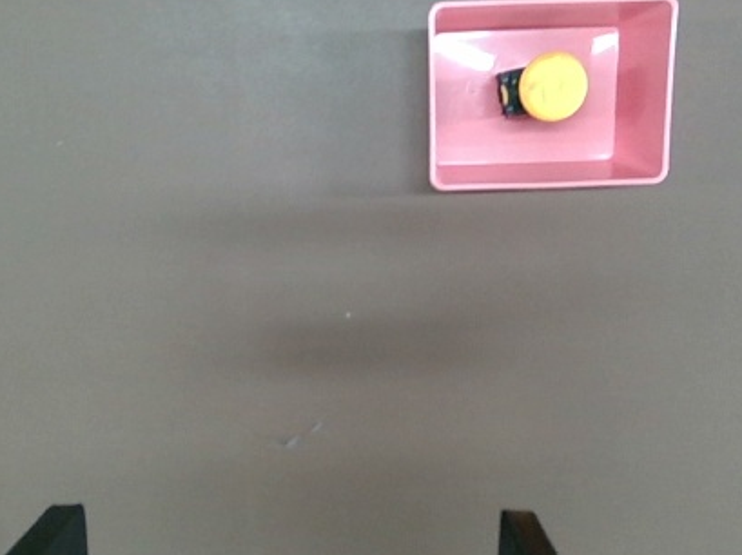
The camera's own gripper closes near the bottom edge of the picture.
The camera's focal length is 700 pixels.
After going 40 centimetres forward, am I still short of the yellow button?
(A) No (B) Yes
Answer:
A
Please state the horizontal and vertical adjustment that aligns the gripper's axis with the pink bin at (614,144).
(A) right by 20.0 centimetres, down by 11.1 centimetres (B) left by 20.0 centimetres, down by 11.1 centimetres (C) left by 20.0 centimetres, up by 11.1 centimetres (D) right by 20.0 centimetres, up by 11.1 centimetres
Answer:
D
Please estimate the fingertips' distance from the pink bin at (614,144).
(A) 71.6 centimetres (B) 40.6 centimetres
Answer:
B
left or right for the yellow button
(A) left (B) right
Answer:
B
